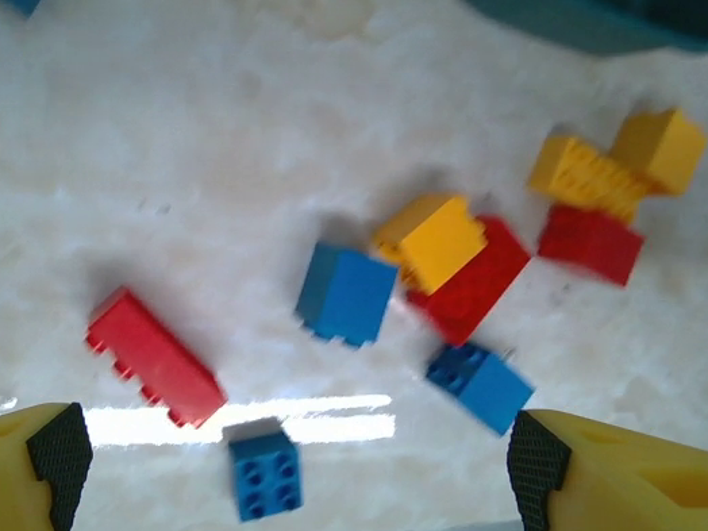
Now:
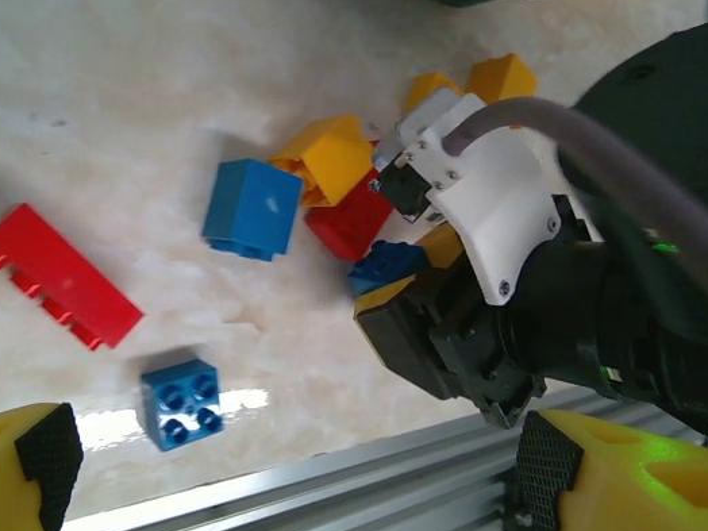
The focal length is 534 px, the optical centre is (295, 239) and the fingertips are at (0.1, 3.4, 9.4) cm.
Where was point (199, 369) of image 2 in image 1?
[281, 447]
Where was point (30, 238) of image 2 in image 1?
[127, 324]
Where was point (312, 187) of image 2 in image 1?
[411, 271]
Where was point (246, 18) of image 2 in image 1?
[352, 92]
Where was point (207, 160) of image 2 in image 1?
[304, 238]
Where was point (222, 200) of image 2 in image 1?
[314, 285]
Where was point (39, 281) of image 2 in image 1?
[133, 365]
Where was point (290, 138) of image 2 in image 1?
[394, 213]
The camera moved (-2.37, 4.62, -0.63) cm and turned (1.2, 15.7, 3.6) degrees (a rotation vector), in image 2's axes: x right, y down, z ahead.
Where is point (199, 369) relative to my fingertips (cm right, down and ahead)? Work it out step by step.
Same point in image 1: (281, 447)
Lens distortion: small
With the camera's turn undone = (281, 447) rotated by (-1.2, -15.7, -3.6) degrees = (144, 475)
Disparity in y = 475 - 369 = 106 px
Pixels from centre = 475 - 239 = 236 px
Depth = (focal length × move down - pixels from centre × move ahead) / disparity = (534 × 4.62 - 236 × (-0.63)) / 106 = (2467.08 - (-148.68)) / 106 = 2615.76 / 106 = 24.7 cm
Right of the camera = (x - centre x) × depth / focal length = (199 - 295) × 24.7 / 534 = -4.4 cm
Down from the camera = (y - centre y) × depth / focal length = (369 - 239) × 24.7 / 534 = 6.0 cm
From the fingertips = (right, down, depth) - fingertips = (-4.4, 6.0, 24.7) - (0.1, 3.4, 9.4) = (-4.5, 2.6, 15.3) cm
Between the fingers? no
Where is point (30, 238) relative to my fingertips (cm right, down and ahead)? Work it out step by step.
Same point in image 1: (127, 324)
Lens distortion: small
With the camera's turn undone = (127, 324) rotated by (-1.2, -15.7, -3.6) degrees = (-48, 365)
Disparity in y = 365 - 238 = 127 px
Pixels from centre = 365 - 239 = 126 px
Depth = (focal length × move down - pixels from centre × move ahead) / disparity = (534 × 4.62 - 126 × (-0.63)) / 127 = (2467.08 - (-79.38)) / 127 = 2546.46 / 127 = 20.1 cm
Right of the camera = (x - centre x) × depth / focal length = (30 - 295) × 20.1 / 534 = -10.0 cm
Down from the camera = (y - centre y) × depth / focal length = (238 - 239) × 20.1 / 534 = 0.0 cm
From the fingertips = (right, down, depth) - fingertips = (-10.0, 0.0, 20.1) - (0.1, 3.4, 9.4) = (-10.1, -3.4, 10.7) cm
Between the fingers? no
